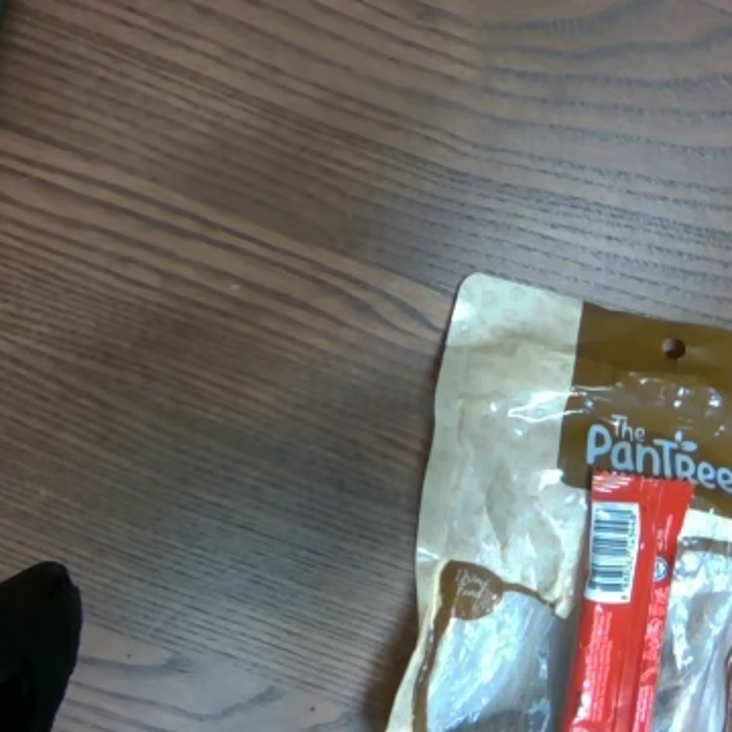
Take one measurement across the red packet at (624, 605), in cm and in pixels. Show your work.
Physical size ≈ 2.7 cm
Edges: (584, 601), (665, 610)
Size in the image = √((665 - 584)² + (610 - 601)²) = 81 px
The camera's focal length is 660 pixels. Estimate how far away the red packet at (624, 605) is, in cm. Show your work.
Depth = focal length × physical size / size in the image = 660 × 2.7 / 81 = 22.0 cm
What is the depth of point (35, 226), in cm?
22.6
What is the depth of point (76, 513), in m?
0.240
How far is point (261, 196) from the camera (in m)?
0.227
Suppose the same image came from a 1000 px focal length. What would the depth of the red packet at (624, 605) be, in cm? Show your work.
Depth = focal length × physical size / size in the image = 1000 × 2.7 / 81 = 33.3 cm
